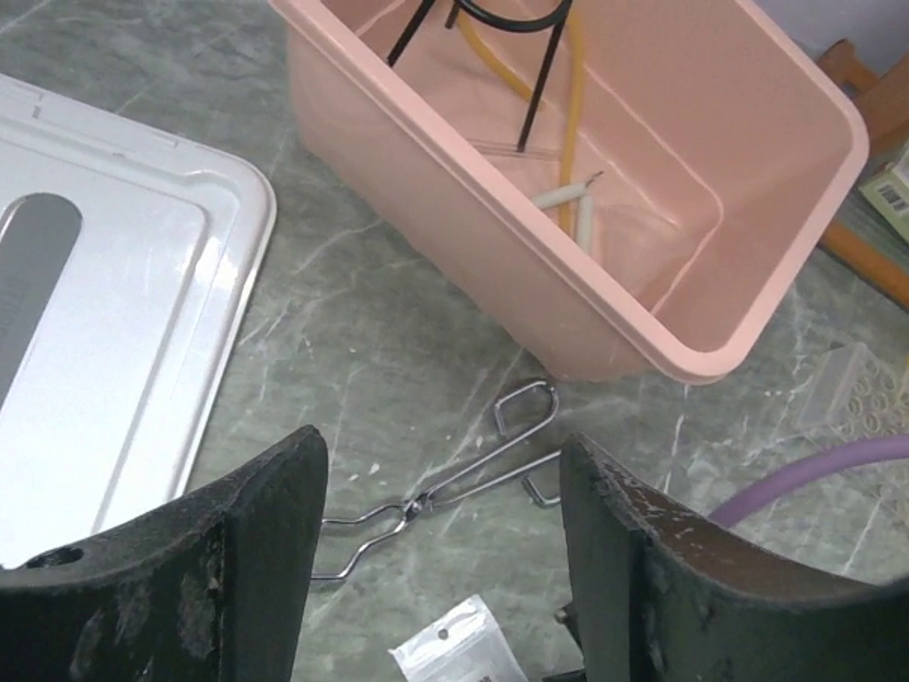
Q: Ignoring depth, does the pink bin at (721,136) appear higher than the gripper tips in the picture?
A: yes
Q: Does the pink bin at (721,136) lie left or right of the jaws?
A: right
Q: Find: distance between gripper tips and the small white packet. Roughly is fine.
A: 10 in
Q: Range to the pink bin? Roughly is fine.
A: 17 in
